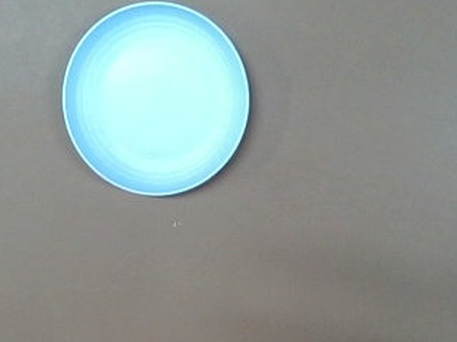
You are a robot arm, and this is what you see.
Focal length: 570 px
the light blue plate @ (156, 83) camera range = 0.607 m.
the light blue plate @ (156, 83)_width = 0.198 m.
